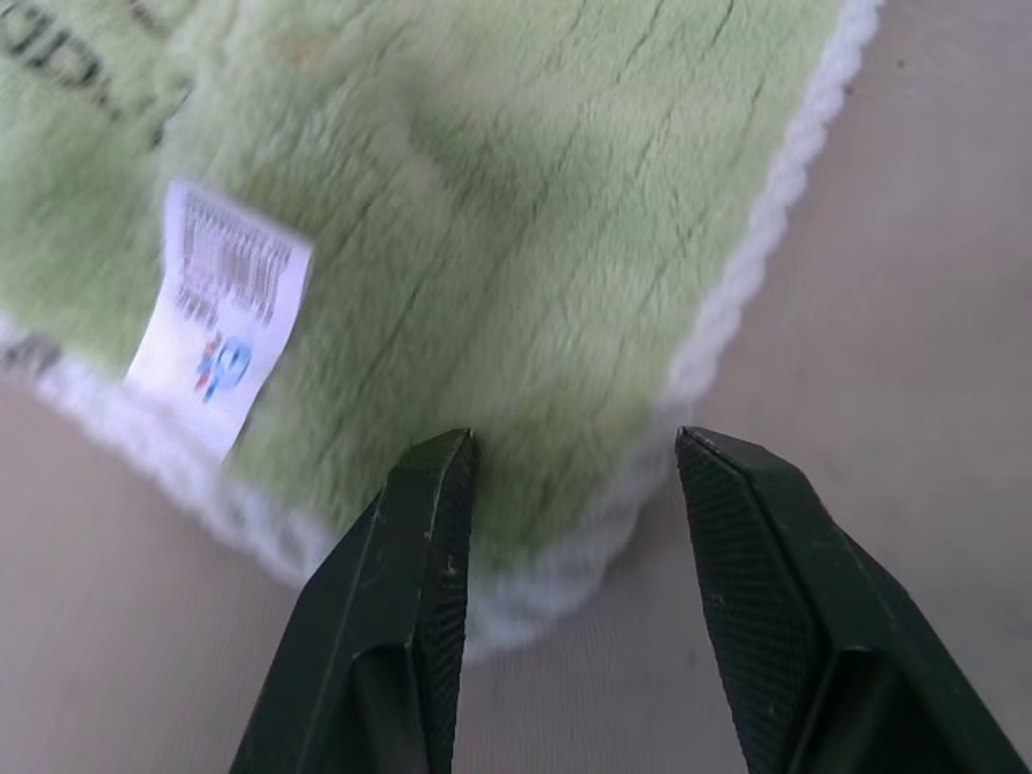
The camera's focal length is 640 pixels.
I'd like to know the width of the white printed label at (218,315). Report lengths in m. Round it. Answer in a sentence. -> I'd put it at 0.02 metres.
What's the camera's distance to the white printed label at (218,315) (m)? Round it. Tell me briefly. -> Approximately 0.09 metres.
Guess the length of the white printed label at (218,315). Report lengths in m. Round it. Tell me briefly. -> Somewhere around 0.03 metres.
